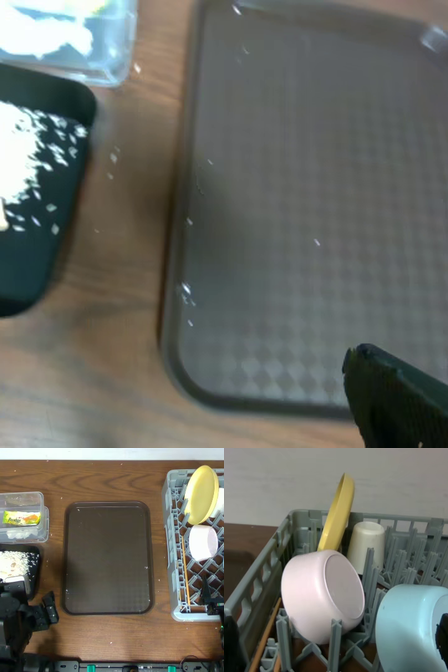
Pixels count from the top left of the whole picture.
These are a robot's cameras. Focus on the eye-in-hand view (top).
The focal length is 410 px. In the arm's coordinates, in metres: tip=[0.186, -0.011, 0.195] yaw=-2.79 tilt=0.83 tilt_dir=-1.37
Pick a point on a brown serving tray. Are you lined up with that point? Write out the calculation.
Brown serving tray: pixel (327, 249)
Where the gripper would land if lowered vertically: (118, 374)
Offset right in the image ≈ 0.169 m
Offset up in the image ≈ 0.100 m
Image right, in the arm's axes = (cos(yaw), sin(yaw)) = (cos(-2.79), sin(-2.79)) = (-0.939, -0.344)
Image up, in the arm's axes = (-sin(yaw), cos(yaw)) = (0.344, -0.939)
Move = offset right × image right + offset up × image up = 0.169 × (-0.939, -0.344) + 0.100 × (0.344, -0.939) = (-0.124, -0.152) m
Target = tip + move = (0.186, -0.011) + (-0.124, -0.152) = (0.062, -0.163) m
Distance to move = √((-0.124)² + (-0.152)²) = 0.196 m
Lined up (within 0.02 m)? 0.196 ≥ 0.02, so no
